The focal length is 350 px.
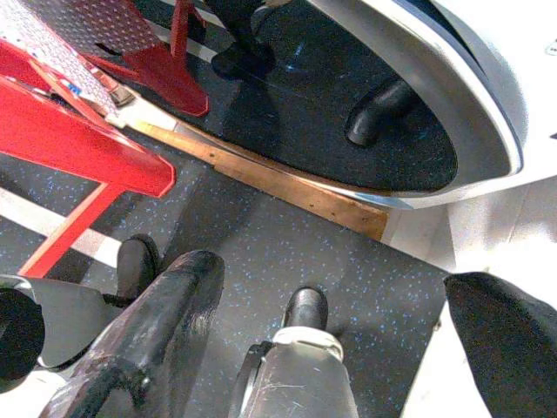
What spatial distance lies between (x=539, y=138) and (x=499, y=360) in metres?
0.20

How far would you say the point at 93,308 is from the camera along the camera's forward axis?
1.243ft

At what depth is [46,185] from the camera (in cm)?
63.0

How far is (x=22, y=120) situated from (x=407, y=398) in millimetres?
651

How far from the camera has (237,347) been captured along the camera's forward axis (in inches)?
23.83

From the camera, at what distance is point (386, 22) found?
0.15 metres

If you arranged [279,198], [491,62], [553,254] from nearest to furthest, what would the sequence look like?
[491,62] < [553,254] < [279,198]

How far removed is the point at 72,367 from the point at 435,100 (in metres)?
0.39

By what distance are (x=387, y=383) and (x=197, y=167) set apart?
1.614ft

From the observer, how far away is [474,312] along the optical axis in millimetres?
85

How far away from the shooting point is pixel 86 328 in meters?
0.36

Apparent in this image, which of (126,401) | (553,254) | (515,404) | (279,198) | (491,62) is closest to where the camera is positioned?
(126,401)

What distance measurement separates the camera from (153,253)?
2.045 ft

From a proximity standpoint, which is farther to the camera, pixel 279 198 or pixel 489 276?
pixel 279 198

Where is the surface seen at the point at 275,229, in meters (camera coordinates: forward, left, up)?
(0.614, 0.005, -0.041)

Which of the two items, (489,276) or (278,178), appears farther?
(278,178)

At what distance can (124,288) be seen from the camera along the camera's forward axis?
0.58 meters

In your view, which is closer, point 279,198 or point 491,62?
point 491,62

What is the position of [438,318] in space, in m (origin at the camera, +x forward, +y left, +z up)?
(0.576, -0.264, -0.185)

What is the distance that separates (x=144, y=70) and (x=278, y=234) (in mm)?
328

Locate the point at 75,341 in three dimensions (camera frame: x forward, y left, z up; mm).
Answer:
(341, 198, -132)

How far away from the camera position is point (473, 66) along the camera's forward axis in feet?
0.51

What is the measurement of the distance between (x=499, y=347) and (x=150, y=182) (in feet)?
1.89
